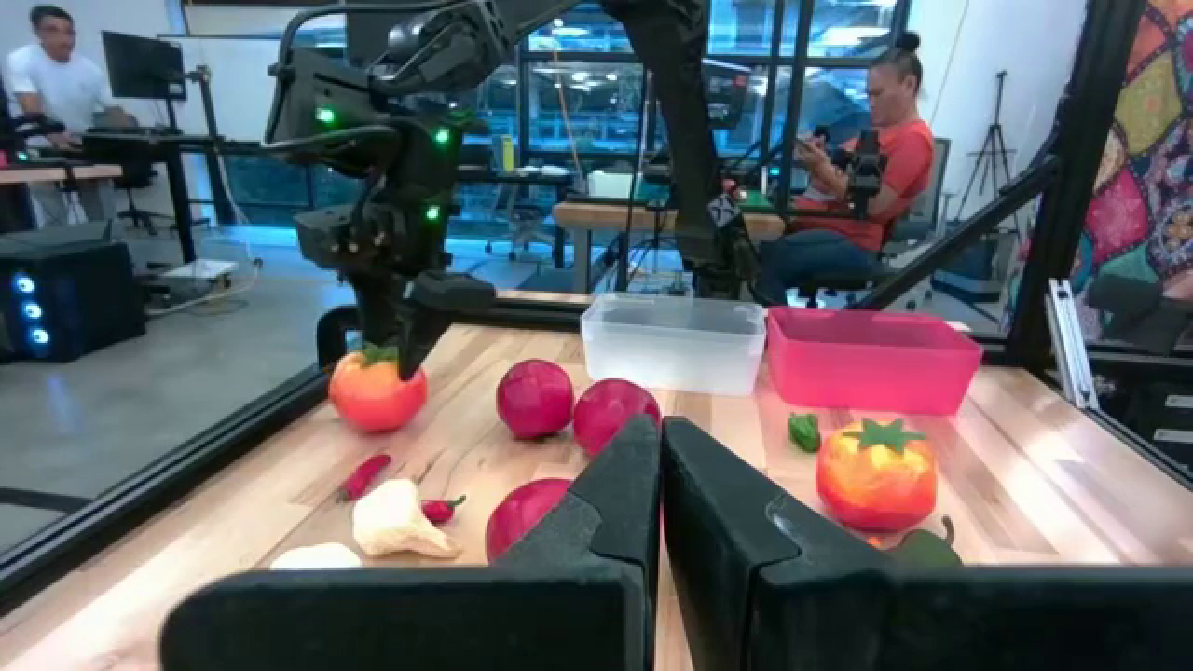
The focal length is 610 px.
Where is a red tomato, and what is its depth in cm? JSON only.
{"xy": [379, 401], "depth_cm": 48.6}
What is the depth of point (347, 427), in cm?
51.5
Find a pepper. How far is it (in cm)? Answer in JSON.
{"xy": [437, 509], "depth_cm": 39.2}
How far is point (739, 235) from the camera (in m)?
0.698
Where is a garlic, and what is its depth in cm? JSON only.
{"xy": [392, 524], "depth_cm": 35.2}
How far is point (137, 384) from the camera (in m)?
2.617
